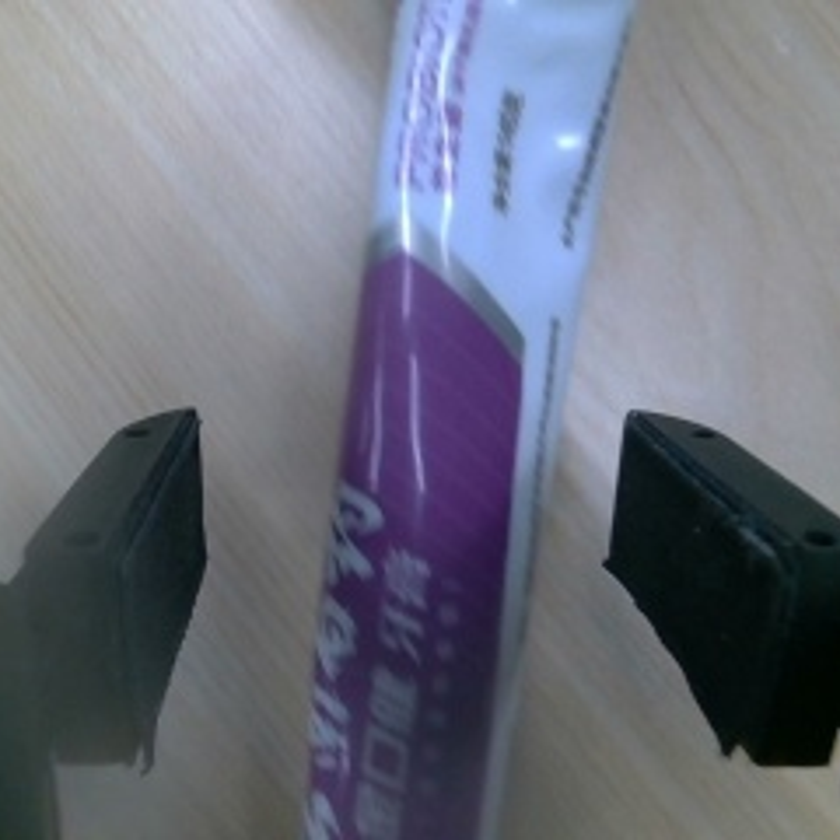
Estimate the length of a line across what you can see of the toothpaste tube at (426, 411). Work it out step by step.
Real size ≈ 2.9 cm
Edge pixels: (349, 399), (553, 433)
Apparent size = √((553 − 349)² + (433 − 399)²) = 207 px
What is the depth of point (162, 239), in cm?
12.6
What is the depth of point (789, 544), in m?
0.067
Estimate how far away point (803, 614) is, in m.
0.066
